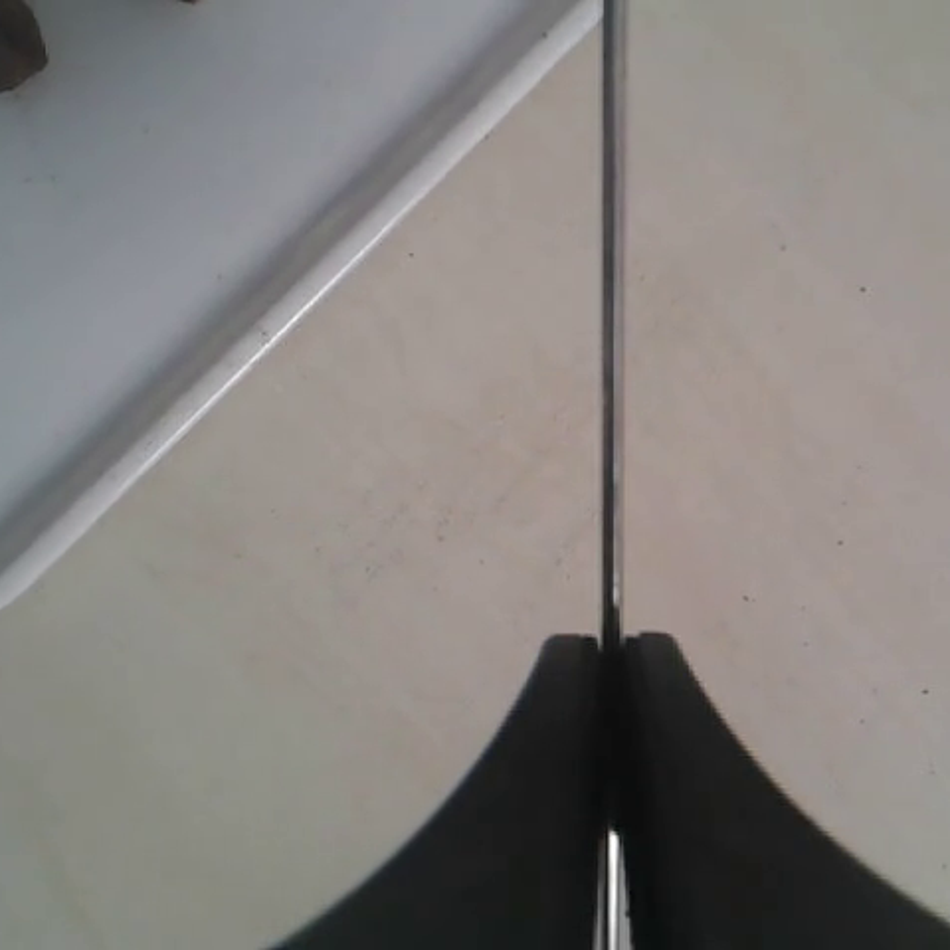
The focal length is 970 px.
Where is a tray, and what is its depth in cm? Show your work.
Position in the image: (204, 159)
Edges: (46, 72), (293, 322)
Size in pixels = √((293 − 46)² + (322 − 72)²) = 351 px
Actual size ≈ 9.1 cm
Depth = focal length × actual size ÷ size in pixels = 970 × 9.1 ÷ 351 = 25.1 cm
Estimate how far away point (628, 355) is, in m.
0.245
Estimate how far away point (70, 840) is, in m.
0.238
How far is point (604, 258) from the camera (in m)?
0.246
